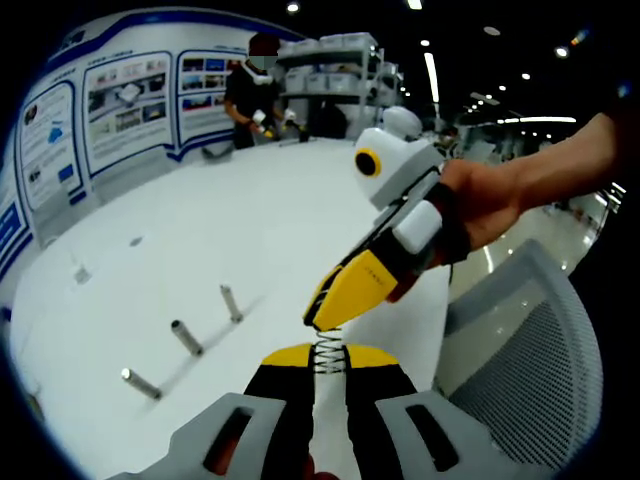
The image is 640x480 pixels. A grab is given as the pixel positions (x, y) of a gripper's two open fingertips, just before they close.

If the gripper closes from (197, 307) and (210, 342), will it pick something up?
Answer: No

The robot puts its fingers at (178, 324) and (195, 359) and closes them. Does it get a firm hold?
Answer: Yes

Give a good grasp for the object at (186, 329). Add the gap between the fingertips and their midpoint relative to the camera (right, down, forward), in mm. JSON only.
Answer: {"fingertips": [[183, 321], [196, 360]], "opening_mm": 55, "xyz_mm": [-142, 100, 176]}

